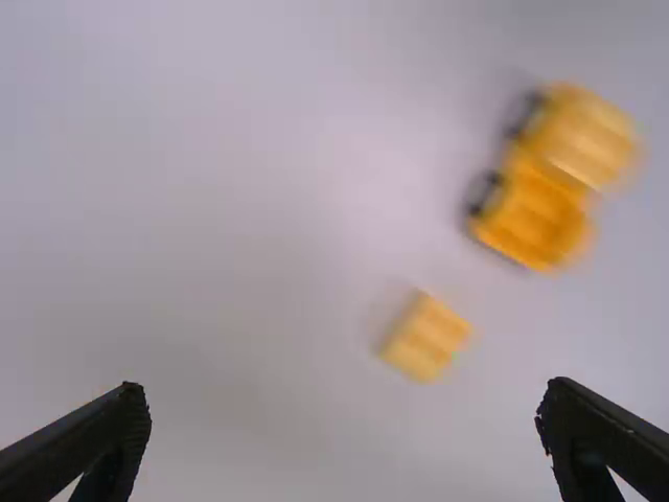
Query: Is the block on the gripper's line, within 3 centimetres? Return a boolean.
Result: False
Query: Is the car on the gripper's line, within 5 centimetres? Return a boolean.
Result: False
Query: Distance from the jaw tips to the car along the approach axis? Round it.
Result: About 14 centimetres.
